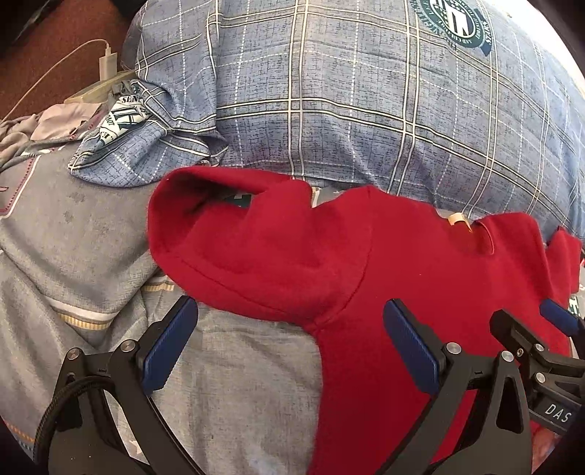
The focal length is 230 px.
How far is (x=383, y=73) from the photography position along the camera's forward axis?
212 mm

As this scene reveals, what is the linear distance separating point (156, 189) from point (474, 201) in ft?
1.413

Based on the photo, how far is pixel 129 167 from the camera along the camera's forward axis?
0.637 feet

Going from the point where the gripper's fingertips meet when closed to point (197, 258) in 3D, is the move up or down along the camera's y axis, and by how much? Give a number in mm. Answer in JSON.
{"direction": "up", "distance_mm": 20}

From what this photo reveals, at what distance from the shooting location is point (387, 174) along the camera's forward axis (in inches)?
11.07

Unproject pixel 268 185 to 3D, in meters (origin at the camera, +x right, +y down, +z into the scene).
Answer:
(-0.020, -0.053, 0.218)

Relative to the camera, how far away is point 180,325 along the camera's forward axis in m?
0.087

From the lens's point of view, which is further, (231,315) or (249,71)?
(249,71)

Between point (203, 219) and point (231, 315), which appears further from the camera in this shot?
point (203, 219)

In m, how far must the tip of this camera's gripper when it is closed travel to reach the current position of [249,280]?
0.035

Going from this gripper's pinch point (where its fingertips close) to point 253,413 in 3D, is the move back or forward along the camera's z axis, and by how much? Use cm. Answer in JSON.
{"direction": "back", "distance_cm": 1.9}

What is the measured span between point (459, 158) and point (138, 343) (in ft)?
1.237

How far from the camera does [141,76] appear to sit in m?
0.227

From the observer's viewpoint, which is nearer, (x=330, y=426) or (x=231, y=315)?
(x=330, y=426)

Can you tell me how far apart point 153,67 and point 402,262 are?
0.425 metres

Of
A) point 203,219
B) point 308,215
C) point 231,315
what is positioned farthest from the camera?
point 203,219

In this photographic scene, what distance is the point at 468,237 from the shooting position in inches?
8.92

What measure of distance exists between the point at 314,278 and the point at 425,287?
0.092m

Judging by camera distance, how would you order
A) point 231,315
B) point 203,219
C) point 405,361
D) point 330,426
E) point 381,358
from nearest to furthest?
point 405,361
point 330,426
point 381,358
point 231,315
point 203,219

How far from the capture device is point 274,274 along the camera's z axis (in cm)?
15.8

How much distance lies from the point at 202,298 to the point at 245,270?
0.124 ft

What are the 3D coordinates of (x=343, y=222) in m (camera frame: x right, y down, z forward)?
(0.053, -0.016, 0.213)

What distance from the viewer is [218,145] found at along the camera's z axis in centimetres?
28.8

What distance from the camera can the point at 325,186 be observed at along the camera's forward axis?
1.005 ft

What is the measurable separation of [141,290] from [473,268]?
329 millimetres

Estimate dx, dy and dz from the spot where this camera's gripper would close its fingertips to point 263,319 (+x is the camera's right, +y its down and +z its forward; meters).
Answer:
(-0.017, 0.021, 0.018)

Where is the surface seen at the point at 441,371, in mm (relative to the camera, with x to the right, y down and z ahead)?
(53, 46, 55)
